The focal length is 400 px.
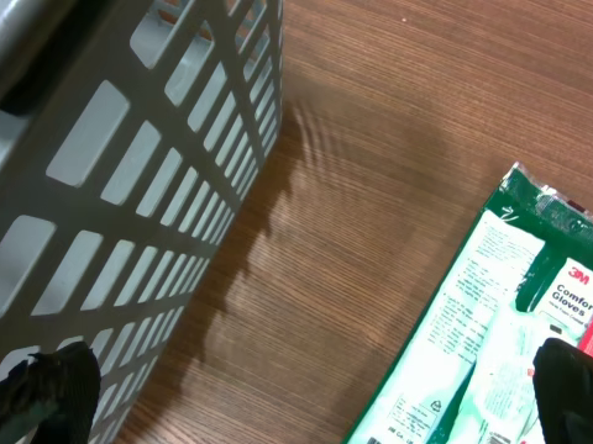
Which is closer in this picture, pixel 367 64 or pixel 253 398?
pixel 253 398

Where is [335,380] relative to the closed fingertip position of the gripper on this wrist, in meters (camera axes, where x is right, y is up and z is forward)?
(0.024, -0.090, 0.215)

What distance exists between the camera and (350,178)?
13.38 inches

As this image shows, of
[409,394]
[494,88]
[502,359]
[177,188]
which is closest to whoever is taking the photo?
[177,188]

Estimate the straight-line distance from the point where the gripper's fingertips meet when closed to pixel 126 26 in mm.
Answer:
101

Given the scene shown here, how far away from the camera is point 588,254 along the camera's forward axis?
0.301m

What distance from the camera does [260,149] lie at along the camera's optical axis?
307 millimetres

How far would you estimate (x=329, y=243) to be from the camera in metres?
0.331

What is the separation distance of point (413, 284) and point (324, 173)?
0.389 ft

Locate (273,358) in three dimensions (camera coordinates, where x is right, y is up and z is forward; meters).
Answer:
(-0.018, -0.108, 0.318)

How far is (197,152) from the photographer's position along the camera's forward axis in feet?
0.654

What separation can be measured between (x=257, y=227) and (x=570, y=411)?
0.277 metres

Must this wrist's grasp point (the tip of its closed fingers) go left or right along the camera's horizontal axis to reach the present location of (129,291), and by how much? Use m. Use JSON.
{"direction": "left", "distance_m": 0.085}

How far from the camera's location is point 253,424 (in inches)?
12.21

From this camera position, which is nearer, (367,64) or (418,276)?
(418,276)

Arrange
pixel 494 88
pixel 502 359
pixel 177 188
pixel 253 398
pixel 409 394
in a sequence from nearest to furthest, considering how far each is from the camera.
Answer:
pixel 177 188 < pixel 502 359 < pixel 409 394 < pixel 253 398 < pixel 494 88

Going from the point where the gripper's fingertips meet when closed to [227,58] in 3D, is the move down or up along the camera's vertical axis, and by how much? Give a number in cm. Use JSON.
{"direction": "up", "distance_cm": 10.8}

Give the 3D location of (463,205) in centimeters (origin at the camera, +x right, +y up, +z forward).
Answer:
(14.1, 1.4, 32.7)

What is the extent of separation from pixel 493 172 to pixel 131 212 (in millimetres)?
292

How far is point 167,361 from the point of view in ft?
1.066

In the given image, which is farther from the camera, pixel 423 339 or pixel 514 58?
pixel 514 58

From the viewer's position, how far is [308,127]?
351 mm

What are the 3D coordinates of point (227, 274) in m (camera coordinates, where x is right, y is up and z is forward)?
(-0.055, -0.043, 0.334)

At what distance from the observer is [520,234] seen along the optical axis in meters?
0.309

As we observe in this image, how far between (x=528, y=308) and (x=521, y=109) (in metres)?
0.174

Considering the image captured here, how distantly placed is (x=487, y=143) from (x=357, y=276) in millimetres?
162

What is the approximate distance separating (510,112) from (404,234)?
0.147 meters
